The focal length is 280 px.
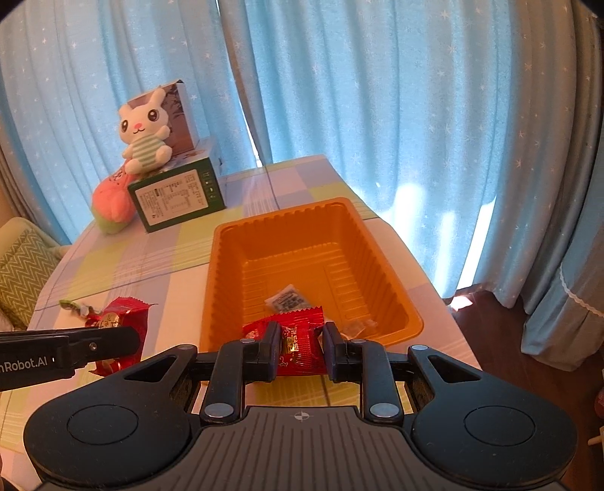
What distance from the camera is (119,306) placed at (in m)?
0.165

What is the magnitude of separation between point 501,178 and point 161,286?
1080mm

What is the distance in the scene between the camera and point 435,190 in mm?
864

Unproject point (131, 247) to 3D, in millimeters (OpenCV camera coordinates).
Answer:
(-387, -32, 571)

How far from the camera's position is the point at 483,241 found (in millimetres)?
996

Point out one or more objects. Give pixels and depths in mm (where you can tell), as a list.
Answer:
- orange tray (211, 286): 332 mm
- red snack packet (302, 342): 137 mm
- cushioned seat (20, 272)

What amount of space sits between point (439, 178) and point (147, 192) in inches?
33.63

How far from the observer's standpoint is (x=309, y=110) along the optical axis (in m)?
0.766

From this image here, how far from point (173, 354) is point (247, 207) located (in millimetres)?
553

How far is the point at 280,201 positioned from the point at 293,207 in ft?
0.551

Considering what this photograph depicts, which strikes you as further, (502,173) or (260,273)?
(502,173)

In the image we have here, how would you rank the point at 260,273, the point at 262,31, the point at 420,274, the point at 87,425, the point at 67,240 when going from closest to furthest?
1. the point at 87,425
2. the point at 420,274
3. the point at 260,273
4. the point at 262,31
5. the point at 67,240

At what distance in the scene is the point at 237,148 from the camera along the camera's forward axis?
788 mm

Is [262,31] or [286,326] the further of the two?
[262,31]

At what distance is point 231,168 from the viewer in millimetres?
820

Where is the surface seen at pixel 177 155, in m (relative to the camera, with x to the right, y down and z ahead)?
(-0.306, -0.264, 0.623)

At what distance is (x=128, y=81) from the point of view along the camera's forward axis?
27.33 inches

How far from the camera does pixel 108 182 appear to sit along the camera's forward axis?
0.609 meters
